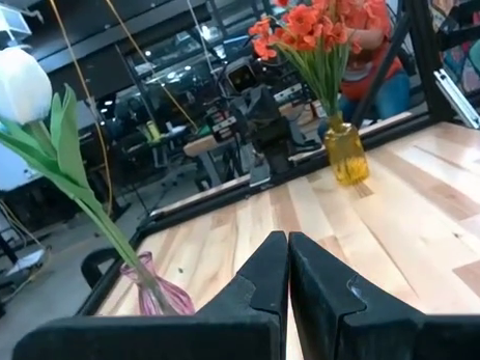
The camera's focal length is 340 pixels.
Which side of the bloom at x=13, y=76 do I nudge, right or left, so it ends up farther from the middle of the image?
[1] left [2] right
2
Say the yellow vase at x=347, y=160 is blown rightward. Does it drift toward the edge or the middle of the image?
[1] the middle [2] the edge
2
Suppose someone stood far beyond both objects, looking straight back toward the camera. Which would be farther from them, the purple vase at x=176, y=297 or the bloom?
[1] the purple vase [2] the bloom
2
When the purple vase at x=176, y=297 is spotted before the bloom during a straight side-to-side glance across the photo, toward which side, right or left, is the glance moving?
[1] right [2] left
2
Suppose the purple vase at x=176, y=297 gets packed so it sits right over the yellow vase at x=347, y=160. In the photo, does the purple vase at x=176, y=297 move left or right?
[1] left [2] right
2
